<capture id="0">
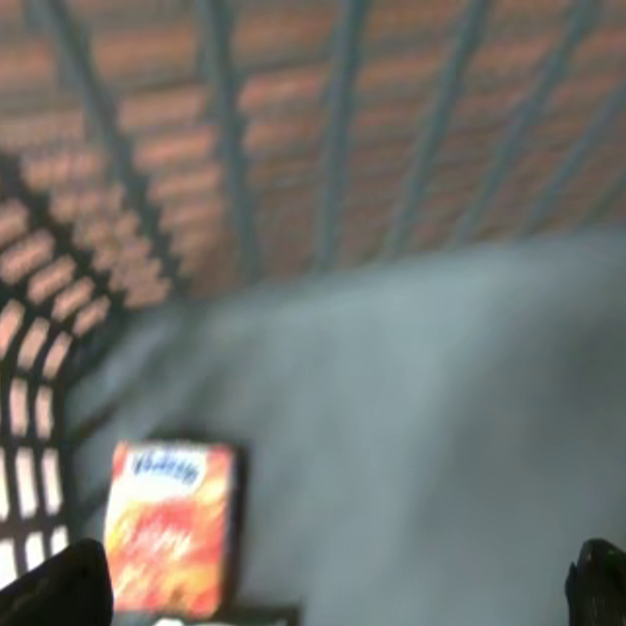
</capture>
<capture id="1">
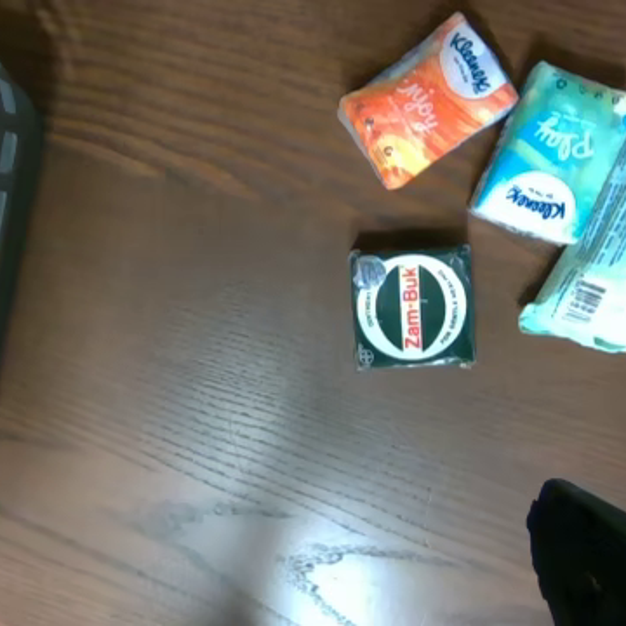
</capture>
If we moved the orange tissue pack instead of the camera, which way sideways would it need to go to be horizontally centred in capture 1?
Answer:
Left.
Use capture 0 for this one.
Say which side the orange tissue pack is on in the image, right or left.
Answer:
Left.
